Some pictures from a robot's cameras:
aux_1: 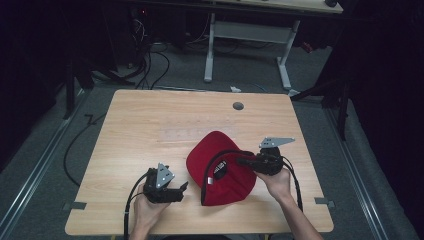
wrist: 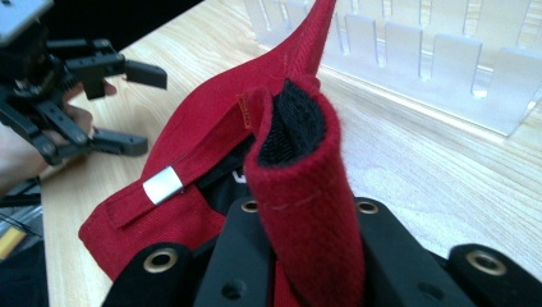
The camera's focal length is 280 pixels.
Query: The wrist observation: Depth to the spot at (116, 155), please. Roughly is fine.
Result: 32 cm.
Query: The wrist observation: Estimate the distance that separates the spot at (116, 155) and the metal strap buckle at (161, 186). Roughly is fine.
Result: 14 cm.
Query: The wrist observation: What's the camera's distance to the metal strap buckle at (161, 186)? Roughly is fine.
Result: 21 cm.
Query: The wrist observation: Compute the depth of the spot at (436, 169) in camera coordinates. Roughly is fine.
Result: 20 cm.
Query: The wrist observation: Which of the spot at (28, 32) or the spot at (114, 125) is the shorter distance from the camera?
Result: The spot at (28, 32).
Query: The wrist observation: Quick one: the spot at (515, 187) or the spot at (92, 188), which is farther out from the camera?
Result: The spot at (92, 188).
